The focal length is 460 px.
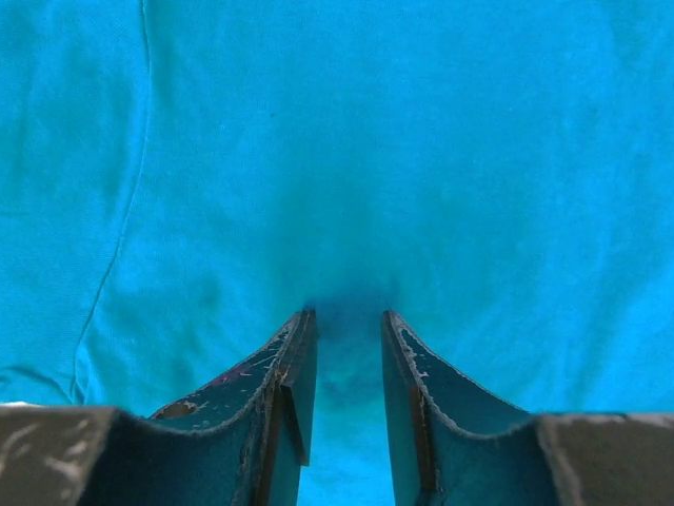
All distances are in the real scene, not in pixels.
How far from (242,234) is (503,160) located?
0.085 m

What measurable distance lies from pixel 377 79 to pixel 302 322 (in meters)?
0.074

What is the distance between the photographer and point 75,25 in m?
0.131

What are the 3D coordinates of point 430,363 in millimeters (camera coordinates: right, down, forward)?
(20, 23, 96)

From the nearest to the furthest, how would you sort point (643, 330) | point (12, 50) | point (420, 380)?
point (420, 380) → point (12, 50) → point (643, 330)

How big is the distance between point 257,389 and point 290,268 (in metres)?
0.067

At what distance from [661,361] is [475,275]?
75 mm

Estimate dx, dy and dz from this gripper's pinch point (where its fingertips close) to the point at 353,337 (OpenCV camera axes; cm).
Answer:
(0.2, 0.7, 0.3)

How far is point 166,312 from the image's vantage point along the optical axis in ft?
0.485

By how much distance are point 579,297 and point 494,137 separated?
0.061 metres

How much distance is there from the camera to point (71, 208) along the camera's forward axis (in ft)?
0.462

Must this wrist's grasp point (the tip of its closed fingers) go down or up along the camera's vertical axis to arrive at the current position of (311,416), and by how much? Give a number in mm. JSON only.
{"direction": "down", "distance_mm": 22}

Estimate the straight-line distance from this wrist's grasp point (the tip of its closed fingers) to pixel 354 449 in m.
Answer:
0.049

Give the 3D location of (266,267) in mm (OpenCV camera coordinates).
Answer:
(-22, 5, 147)

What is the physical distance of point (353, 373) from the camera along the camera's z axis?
154 millimetres

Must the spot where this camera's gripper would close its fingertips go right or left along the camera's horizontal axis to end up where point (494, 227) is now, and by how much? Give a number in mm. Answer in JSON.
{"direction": "right", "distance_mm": 48}

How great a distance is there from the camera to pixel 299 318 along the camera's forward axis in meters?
0.131

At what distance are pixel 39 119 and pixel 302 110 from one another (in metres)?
0.075

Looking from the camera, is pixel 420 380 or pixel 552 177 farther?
pixel 552 177

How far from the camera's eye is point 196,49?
5.27 inches

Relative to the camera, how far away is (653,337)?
0.151 meters

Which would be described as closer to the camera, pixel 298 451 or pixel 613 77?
pixel 298 451

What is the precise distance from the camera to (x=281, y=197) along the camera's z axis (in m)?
0.142

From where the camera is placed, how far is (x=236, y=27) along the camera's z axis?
13.3 centimetres

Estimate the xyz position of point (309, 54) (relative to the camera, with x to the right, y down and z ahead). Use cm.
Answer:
(-0.8, -5.8, 13.4)

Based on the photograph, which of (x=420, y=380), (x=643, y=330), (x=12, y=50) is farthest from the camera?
(x=643, y=330)

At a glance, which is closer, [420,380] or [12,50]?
[420,380]
